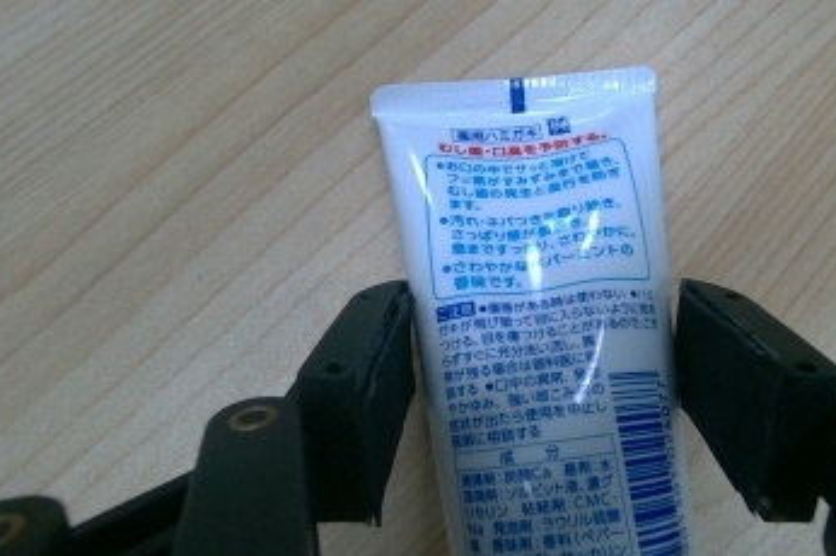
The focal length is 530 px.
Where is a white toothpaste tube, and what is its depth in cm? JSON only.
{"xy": [532, 242], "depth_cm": 9.8}
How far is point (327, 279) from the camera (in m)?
0.114
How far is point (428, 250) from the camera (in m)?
0.095
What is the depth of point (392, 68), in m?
0.120
